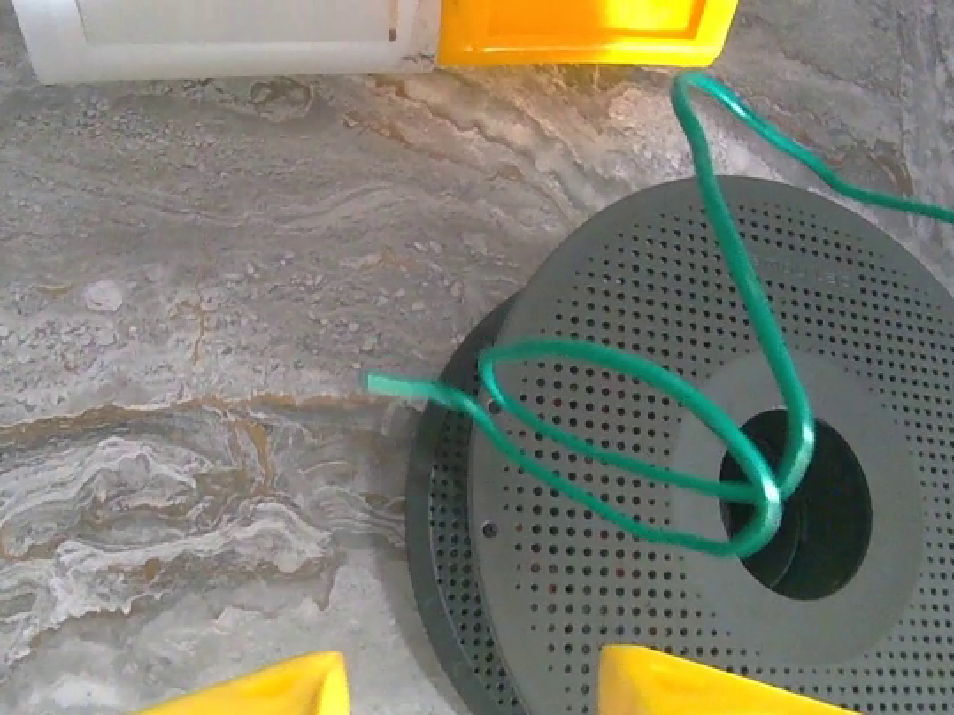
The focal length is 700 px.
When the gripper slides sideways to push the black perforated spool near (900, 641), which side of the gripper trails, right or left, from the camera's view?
left

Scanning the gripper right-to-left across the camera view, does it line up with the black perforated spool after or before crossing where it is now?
before

